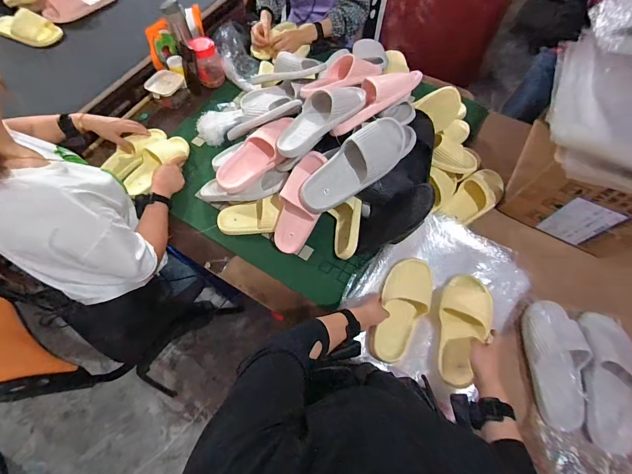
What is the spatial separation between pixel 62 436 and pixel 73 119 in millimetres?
1191

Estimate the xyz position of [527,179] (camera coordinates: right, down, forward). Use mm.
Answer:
(521, -142, 759)

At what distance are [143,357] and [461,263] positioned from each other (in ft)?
3.185

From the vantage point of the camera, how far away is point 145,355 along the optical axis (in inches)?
37.98

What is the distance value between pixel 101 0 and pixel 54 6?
144mm

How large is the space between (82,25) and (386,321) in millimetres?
1370

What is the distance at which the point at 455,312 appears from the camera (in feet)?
2.194

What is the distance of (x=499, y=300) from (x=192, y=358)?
1157 mm

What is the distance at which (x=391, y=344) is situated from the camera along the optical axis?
67.2 cm

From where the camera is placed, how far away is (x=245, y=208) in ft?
2.770

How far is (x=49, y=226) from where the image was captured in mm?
560

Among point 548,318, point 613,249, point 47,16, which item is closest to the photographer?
point 548,318

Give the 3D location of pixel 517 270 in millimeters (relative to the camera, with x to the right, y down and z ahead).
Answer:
(481, 81, 734)

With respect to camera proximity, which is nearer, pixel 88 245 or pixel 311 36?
pixel 88 245

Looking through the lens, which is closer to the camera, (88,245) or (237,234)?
(88,245)

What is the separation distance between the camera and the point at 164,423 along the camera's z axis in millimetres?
1182

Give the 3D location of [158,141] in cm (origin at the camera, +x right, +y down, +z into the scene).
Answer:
(-47.2, -28.5, 92.4)

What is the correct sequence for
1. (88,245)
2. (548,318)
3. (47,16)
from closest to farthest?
(88,245)
(548,318)
(47,16)

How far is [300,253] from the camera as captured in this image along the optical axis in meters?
0.814

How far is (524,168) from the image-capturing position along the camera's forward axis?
771mm

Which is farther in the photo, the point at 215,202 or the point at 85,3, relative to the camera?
the point at 85,3

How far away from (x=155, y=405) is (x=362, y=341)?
3.182 feet

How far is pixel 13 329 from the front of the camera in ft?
2.665
